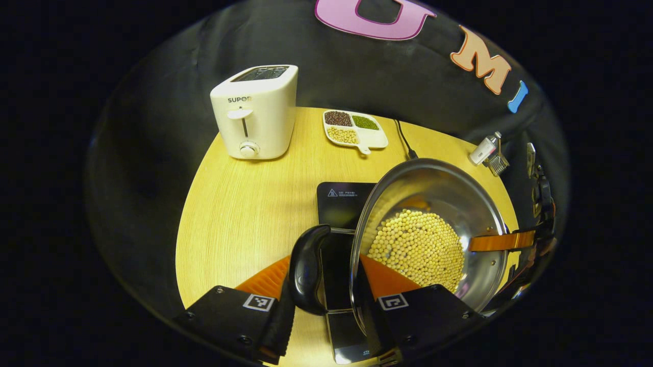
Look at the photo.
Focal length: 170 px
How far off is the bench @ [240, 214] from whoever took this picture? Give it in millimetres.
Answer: Around 226 millimetres.
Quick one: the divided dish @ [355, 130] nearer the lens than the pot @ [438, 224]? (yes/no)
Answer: no
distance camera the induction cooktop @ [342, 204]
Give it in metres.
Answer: 0.222 metres from the camera.
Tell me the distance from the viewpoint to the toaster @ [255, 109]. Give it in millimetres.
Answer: I'd say 203 millimetres.
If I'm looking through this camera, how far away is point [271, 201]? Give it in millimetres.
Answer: 251 millimetres or so.
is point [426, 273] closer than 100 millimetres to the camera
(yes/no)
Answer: no
